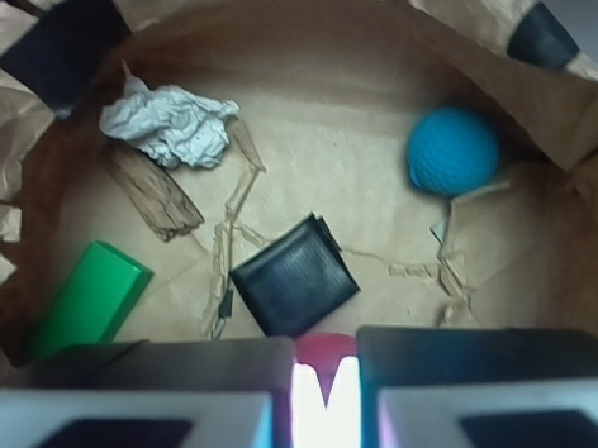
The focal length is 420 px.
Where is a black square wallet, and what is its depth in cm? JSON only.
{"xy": [294, 275], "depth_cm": 18.5}
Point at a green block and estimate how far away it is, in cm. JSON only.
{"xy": [89, 298], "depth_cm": 18.5}
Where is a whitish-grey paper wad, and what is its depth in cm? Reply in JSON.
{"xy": [170, 124], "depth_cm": 17.8}
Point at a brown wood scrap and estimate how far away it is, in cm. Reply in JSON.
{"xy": [153, 194], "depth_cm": 19.0}
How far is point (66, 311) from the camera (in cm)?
18.4
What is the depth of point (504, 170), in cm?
19.4
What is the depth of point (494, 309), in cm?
20.6
